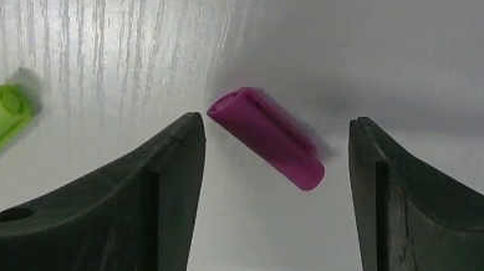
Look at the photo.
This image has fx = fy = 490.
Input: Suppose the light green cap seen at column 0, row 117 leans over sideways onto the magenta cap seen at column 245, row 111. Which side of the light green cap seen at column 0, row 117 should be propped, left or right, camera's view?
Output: Right.
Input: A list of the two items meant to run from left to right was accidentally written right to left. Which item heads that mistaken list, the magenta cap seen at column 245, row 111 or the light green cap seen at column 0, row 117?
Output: The magenta cap.
